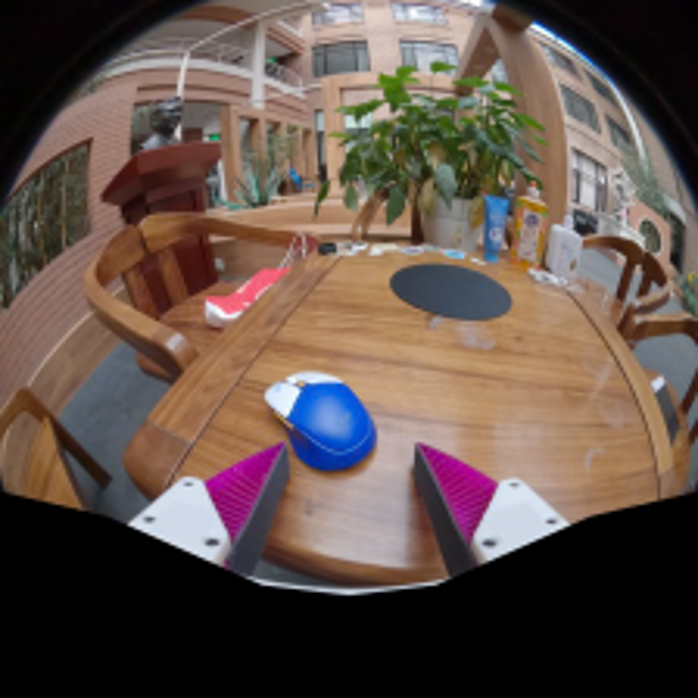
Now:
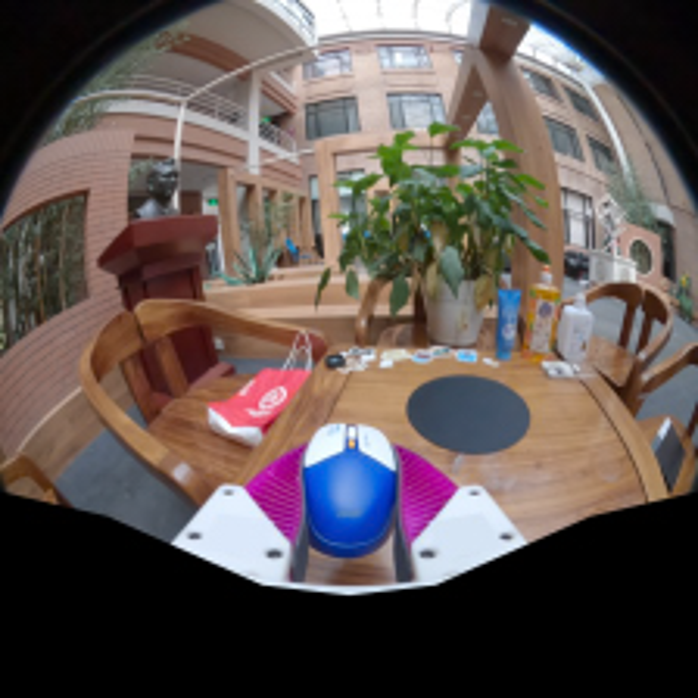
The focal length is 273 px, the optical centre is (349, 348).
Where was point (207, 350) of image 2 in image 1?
[207, 267]
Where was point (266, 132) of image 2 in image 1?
[271, 70]
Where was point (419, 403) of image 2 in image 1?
[403, 278]
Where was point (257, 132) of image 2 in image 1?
[261, 71]
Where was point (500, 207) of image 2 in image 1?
[498, 138]
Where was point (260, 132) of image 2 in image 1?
[265, 71]
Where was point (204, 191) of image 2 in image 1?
[205, 128]
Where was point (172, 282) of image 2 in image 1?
[175, 204]
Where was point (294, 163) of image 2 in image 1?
[299, 97]
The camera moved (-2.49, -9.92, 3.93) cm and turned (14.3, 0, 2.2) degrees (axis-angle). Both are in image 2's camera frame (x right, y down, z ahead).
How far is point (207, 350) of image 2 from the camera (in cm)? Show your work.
Same point in image 1: (207, 267)
Lens distortion: too large to triangulate
Estimated depth: about 160.6 cm
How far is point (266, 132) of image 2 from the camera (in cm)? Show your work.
Same point in image 1: (271, 70)
Lens distortion: too large to triangulate
Estimated depth: about 518.5 cm
